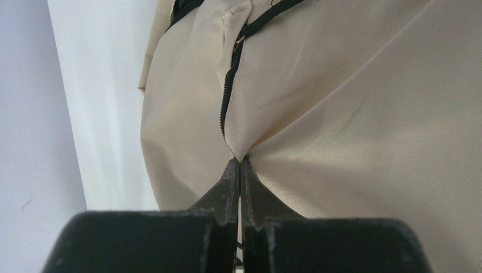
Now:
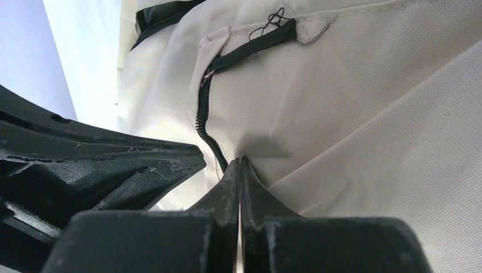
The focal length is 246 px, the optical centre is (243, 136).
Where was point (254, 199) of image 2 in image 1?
on the gripper
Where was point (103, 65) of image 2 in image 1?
[106, 88]
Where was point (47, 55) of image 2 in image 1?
[52, 84]
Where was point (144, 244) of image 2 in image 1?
on the gripper
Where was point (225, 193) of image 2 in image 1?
on the gripper
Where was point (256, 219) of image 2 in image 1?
on the gripper
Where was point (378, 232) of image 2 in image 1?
on the gripper
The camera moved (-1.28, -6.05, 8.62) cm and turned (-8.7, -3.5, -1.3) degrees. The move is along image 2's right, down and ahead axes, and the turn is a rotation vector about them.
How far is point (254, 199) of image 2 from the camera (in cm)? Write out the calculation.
In image 1: it moves with the camera, so can't triangulate
Depth by eye ~ 8.7 cm
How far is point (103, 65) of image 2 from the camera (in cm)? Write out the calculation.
In image 1: (106, 88)
Lens distortion: small
Corrected for the turn = (106, 88) rotated by (8.7, 3.5, 1.3) degrees = (121, 47)
Shift in x = 121 - 103 = 18 px
Pixels from centre = 121 - 243 = -122 px
Depth = (focal length * move right - pixels from centre * move ahead) / shift = (246 * (-1.28) - (-122) * 8.62) / 18 = (-314.88 - (-1051.64)) / 18 = 736.76 / 18 = 40.9 cm
